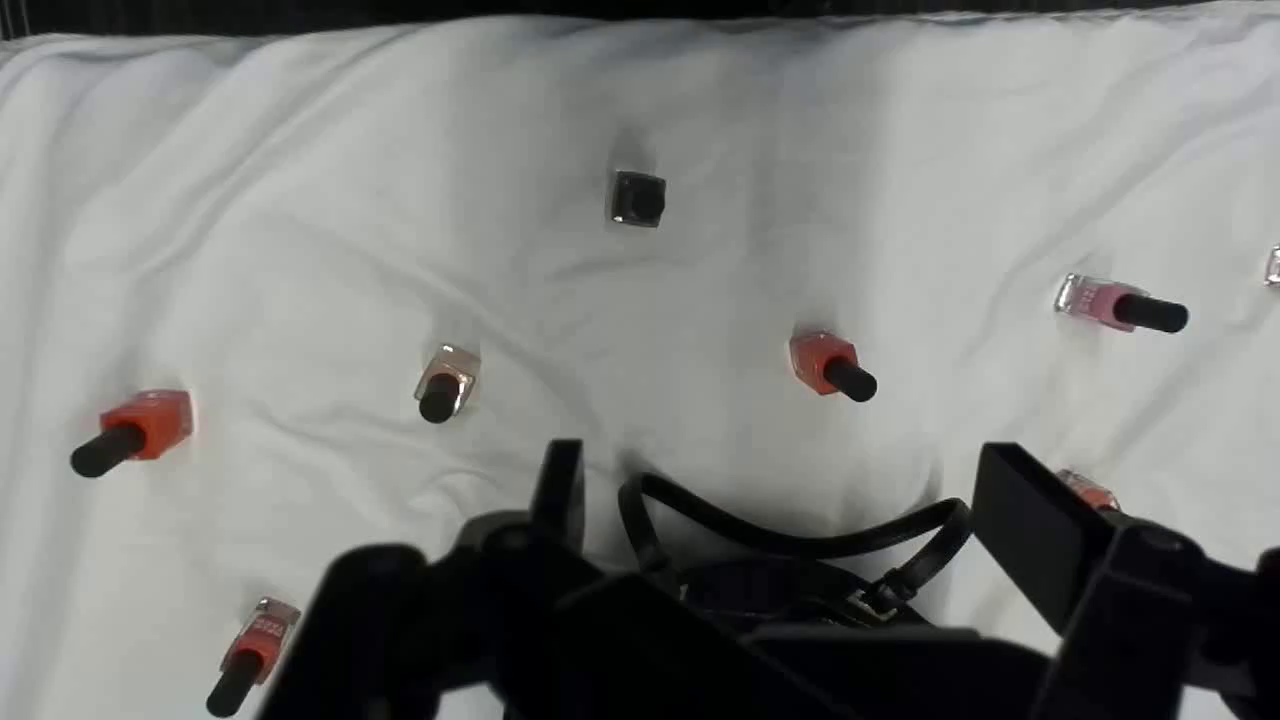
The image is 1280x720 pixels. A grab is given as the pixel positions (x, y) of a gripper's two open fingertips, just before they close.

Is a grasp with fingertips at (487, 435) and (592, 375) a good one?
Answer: No

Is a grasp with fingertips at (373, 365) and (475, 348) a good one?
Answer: No

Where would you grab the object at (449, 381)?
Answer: [[412, 368], [481, 398]]

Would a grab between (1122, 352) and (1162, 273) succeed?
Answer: Yes

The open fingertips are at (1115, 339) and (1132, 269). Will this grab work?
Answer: Yes

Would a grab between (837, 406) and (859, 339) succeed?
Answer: Yes

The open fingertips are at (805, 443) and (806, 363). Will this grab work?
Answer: No

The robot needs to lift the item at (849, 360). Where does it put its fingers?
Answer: [[837, 333], [844, 413]]

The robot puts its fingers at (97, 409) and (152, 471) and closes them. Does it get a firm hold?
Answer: Yes

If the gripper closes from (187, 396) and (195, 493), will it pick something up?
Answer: No

